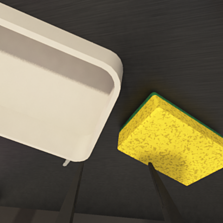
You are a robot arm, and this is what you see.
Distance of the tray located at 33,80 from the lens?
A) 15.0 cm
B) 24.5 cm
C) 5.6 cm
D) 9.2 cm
A
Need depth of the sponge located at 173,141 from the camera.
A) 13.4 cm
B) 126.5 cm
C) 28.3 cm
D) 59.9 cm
A
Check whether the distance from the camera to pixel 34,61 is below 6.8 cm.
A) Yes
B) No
B
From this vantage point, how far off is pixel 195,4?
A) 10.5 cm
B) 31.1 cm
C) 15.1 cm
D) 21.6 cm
A
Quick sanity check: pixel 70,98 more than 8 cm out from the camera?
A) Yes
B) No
A
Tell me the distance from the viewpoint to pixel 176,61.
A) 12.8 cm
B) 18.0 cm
A
